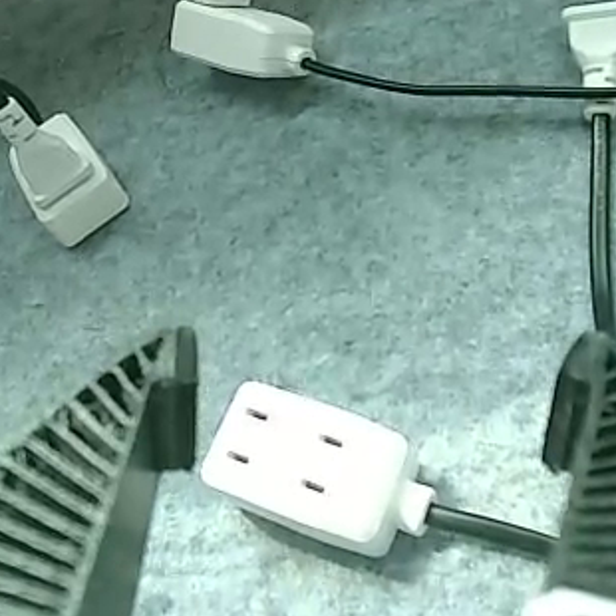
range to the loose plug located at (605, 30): 0.27 metres
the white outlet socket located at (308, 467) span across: 0.03 metres
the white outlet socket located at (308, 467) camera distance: 0.22 metres
